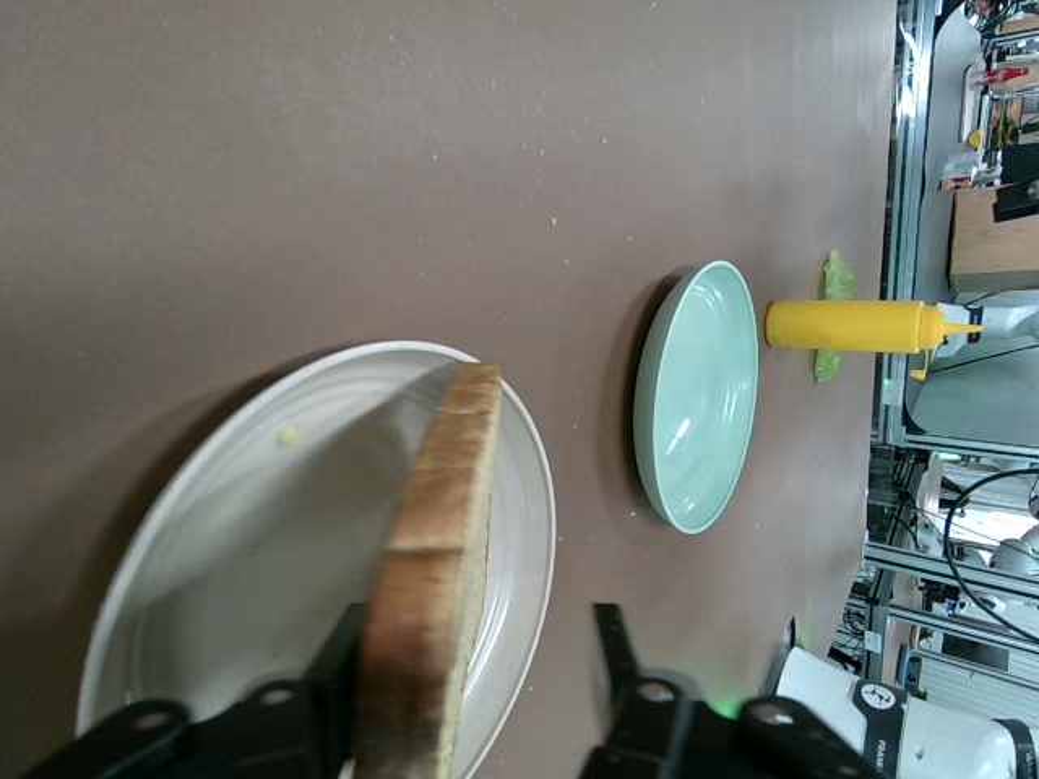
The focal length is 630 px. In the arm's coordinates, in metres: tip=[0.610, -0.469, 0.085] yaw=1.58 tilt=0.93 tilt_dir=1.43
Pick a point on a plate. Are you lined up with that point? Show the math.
Plate: pixel (245, 520)
Spot straight below the gripper: (283, 546)
Error right in the picture ≈ -0.013 m
Error up in the picture ≈ 0.014 m
Picture right, in the arm's axes = (cos(yaw), sin(yaw)) = (cos(1.58), sin(1.58)) = (-0.009, 1.000)
Picture up, in the arm's axes = (-sin(yaw), cos(yaw)) = (-1.000, -0.009)
Move = error right * picture right + error up * picture up = -0.013 * (-0.009, 1.000) + 0.014 * (-1.000, -0.009) = (-0.014, -0.013) m
Target = tip + move = (0.610, -0.469) + (-0.014, -0.013) = (0.596, -0.482) m
Distance to move = sqrt((-0.014)^2 + (-0.013)^2) = 0.019 m
Lined up (within 0.02 m)? 0.019 < 0.02, so yes
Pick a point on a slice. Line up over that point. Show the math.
Slice: pixel (440, 554)
Spot straight below the gripper: (283, 546)
Error right in the picture ≈ -0.022 m (measured parallel to the ground, though from here the point appears right of the landing spot)
Error up in the picture ≈ 0.033 m
Picture right, in the arm's axes = (cos(yaw), sin(yaw)) = (cos(1.58), sin(1.58)) = (-0.009, 1.000)
Picture up, in the arm's axes = (-sin(yaw), cos(yaw)) = (-1.000, -0.009)
Move = error right * picture right + error up * picture up = -0.022 * (-0.009, 1.000) + 0.033 * (-1.000, -0.009) = (-0.033, -0.022) m
Target = tip + move = (0.610, -0.469) + (-0.033, -0.022) = (0.577, -0.491) m
Distance to move = sqrt((-0.033)^2 + (-0.022)^2) = 0.040 m
Already lined up (within 0.02 m)? 0.040 >= 0.02, so no
